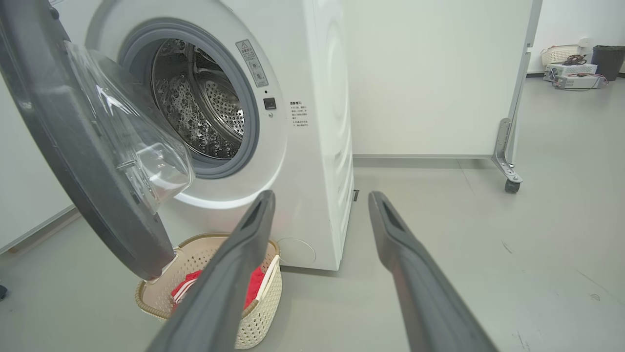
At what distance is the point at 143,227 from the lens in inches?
10.72

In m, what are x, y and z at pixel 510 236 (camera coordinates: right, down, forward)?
(0.578, 0.119, 0.679)

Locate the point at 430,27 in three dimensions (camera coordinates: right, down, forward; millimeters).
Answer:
(381, -541, 752)

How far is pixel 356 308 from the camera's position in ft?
1.851

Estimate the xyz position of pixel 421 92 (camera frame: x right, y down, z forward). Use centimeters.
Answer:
(40.2, -38.0, 87.2)

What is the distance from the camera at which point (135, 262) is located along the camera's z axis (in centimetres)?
27.9

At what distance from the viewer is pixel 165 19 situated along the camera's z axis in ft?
1.293

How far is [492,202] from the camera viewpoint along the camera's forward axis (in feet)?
2.682

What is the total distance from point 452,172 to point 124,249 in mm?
1126

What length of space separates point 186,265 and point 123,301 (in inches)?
9.79

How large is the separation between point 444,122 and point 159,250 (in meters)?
1.003

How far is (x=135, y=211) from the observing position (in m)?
0.260

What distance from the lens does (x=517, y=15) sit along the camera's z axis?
0.671m

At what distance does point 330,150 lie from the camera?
510 millimetres

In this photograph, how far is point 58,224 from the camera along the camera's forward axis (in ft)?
3.450

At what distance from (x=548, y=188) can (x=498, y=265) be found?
19.10 inches

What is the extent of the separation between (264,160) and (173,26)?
279 millimetres

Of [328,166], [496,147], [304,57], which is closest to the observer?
[304,57]

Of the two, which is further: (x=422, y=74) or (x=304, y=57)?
(x=422, y=74)

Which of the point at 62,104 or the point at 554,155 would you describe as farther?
the point at 554,155

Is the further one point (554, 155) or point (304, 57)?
point (554, 155)

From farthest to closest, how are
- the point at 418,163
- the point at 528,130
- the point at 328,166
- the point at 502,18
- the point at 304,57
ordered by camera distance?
the point at 528,130 > the point at 418,163 > the point at 502,18 > the point at 328,166 > the point at 304,57

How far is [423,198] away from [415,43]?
536 millimetres
